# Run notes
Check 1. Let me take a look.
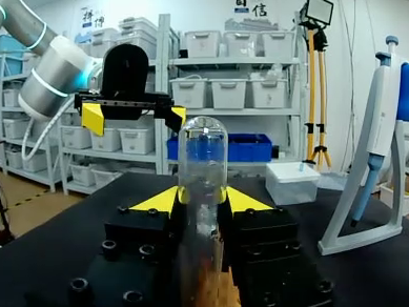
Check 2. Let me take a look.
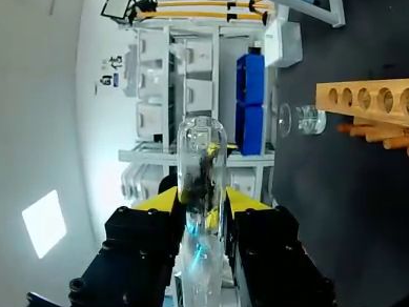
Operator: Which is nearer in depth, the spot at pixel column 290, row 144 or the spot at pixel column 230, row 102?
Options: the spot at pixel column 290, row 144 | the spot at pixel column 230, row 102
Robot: the spot at pixel column 290, row 144
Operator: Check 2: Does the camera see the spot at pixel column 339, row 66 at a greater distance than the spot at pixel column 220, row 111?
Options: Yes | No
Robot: No
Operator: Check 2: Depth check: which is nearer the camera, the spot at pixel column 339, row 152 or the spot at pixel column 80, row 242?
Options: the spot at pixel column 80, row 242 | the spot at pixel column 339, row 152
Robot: the spot at pixel column 339, row 152
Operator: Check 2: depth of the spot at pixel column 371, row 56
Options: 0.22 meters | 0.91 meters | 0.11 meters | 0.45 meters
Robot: 0.22 meters
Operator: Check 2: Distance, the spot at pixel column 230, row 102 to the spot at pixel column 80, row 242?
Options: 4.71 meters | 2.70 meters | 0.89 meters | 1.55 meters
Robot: 2.70 meters
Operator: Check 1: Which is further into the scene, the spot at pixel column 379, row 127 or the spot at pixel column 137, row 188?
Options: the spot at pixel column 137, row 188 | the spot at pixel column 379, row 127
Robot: the spot at pixel column 137, row 188
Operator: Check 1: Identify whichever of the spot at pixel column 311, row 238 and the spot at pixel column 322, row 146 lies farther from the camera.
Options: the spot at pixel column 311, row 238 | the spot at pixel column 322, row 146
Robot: the spot at pixel column 322, row 146
